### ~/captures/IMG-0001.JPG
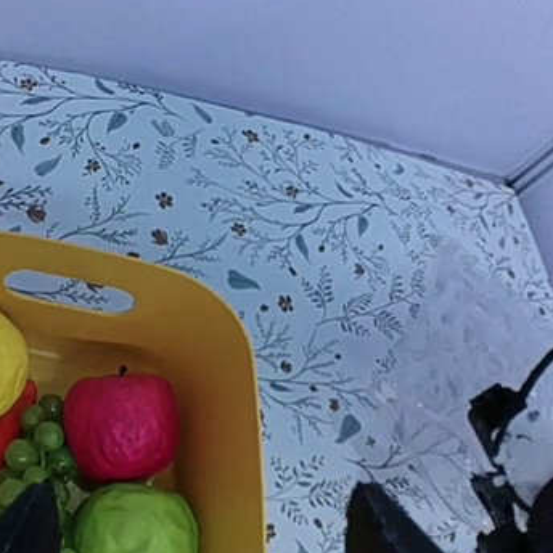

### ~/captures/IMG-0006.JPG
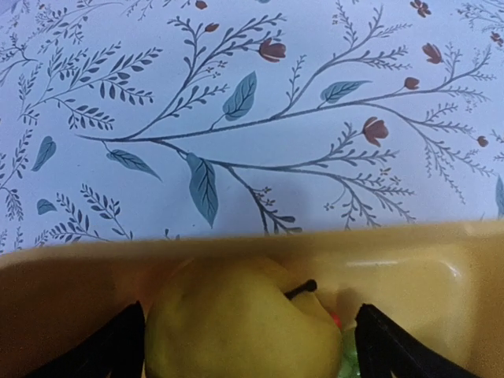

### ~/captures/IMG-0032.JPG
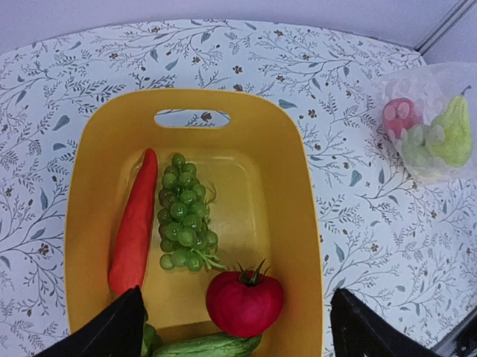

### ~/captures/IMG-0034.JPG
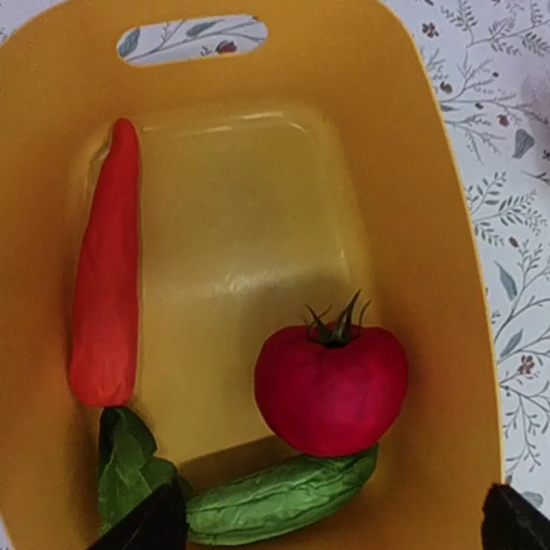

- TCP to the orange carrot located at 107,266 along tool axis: 134 mm.
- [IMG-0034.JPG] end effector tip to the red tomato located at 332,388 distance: 99 mm.
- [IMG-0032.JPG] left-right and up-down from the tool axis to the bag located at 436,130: Right by 291 mm and up by 23 mm.
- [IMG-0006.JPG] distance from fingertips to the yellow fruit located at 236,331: 20 mm.
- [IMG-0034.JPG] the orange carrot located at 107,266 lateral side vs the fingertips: Left.
